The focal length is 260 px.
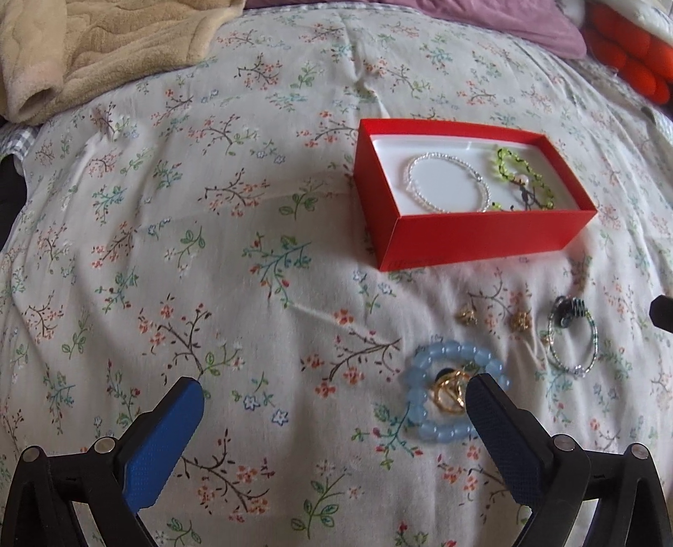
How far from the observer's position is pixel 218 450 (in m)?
0.154

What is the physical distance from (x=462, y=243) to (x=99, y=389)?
282 mm

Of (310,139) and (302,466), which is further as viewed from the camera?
(310,139)

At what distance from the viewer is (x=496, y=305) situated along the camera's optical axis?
0.668ft

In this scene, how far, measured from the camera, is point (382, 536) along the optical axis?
132 mm

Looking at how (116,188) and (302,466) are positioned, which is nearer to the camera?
(302,466)

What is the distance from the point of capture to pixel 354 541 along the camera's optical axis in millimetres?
130

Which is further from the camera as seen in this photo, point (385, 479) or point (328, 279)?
point (328, 279)

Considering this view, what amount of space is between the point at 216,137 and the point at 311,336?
0.220m

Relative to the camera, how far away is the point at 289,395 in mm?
173

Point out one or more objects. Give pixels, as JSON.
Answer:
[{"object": "blue bracelet", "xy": [417, 395]}]

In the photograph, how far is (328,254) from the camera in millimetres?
212

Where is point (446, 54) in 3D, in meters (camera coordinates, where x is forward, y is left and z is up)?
(0.320, -0.153, 0.319)

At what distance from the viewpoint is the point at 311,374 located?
17.9 centimetres

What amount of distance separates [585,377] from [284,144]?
1.089 feet

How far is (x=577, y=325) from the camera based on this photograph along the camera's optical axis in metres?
0.198

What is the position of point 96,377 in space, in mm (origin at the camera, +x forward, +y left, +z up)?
(168, 179, -71)

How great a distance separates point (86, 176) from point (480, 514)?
19.58 inches
